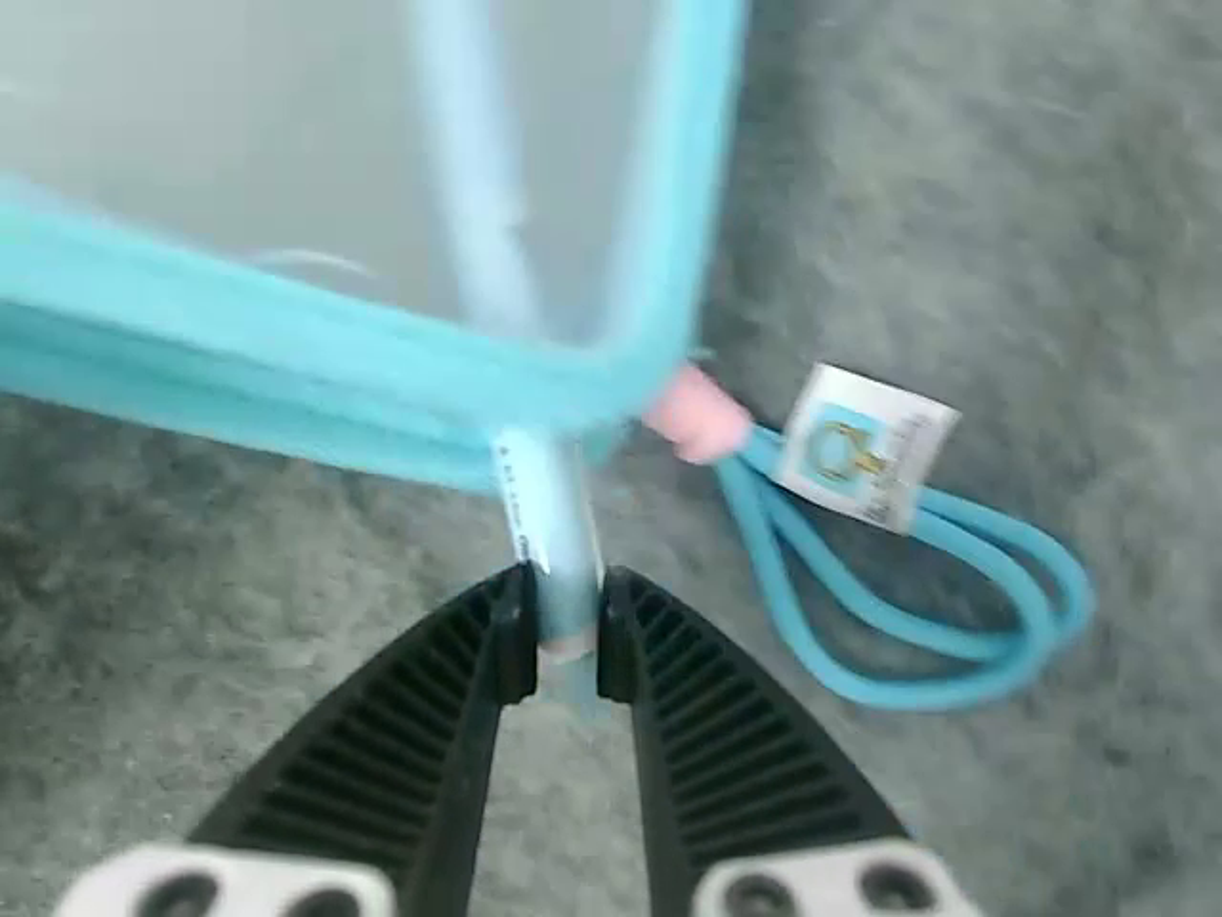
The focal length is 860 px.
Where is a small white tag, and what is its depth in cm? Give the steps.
Location: (863, 438)
Edges: (791, 418), (927, 473)
Size in pixels = √((927 - 791)² + (473 - 418)²) = 147 px
Actual size ≈ 3.2 cm
Distance from the camera = focal length × actual size / size in pixels = 860 × 3.2 / 147 = 18.7 cm
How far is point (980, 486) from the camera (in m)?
0.188
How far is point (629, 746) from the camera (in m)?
0.186
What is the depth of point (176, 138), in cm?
17.5
